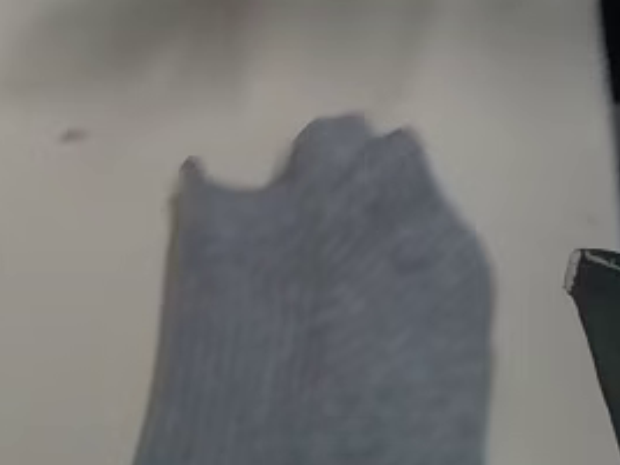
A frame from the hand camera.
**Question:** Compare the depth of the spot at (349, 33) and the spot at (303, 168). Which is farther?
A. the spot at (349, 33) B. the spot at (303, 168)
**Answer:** A. the spot at (349, 33)

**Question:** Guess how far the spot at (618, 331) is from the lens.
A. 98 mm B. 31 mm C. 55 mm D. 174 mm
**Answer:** A. 98 mm

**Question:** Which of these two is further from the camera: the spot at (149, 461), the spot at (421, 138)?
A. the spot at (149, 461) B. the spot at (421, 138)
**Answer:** B. the spot at (421, 138)

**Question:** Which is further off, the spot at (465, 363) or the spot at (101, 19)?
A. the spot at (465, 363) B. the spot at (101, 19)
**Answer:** B. the spot at (101, 19)

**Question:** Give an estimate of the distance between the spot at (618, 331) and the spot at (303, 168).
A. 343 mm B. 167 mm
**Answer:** B. 167 mm

